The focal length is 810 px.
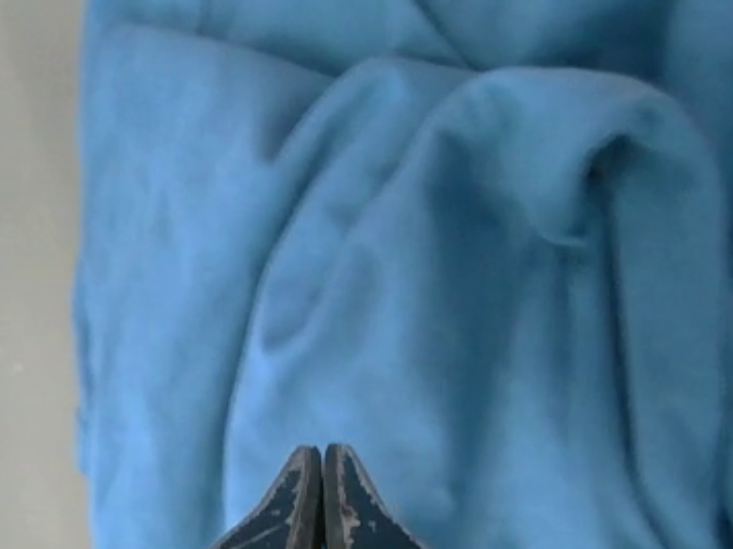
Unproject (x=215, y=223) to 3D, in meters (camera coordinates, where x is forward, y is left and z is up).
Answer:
(0.189, 0.035, 0.012)

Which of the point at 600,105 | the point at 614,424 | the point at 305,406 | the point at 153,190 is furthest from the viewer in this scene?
the point at 153,190

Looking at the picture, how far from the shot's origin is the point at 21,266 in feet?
1.51

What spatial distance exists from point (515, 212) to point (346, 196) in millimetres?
34

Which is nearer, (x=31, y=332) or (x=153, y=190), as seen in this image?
(x=153, y=190)

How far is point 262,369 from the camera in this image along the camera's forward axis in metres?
0.19

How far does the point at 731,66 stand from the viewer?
0.498 feet

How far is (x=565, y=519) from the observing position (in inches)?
6.83

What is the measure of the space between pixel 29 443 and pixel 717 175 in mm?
463

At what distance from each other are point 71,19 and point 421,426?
0.32 meters

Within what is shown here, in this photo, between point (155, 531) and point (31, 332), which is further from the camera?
point (31, 332)

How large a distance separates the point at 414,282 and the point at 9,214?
0.37m

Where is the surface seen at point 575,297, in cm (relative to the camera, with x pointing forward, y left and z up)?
(16.5, -4.2, -0.5)

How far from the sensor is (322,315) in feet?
0.57

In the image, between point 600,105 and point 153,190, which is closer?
point 600,105

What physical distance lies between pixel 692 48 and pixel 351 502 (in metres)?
0.11

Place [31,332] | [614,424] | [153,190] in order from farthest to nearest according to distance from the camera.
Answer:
1. [31,332]
2. [153,190]
3. [614,424]

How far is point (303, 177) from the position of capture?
0.17 m

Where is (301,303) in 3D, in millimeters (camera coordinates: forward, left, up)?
(178, 14, -7)

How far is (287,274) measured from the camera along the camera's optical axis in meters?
0.18

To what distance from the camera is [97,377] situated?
0.23 m

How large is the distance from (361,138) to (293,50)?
1.91 inches

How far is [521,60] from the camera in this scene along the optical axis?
0.17 meters
